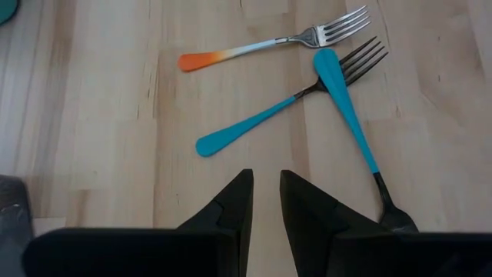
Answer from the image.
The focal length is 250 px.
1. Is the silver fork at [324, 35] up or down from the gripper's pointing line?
up
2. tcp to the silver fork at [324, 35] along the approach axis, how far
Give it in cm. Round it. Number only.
15
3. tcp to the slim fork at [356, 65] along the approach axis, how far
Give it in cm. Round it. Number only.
12
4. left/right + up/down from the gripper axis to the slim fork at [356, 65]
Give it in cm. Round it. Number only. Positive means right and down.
(8, -4)
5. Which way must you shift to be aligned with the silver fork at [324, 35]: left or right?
right
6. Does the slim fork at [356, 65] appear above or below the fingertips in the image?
above
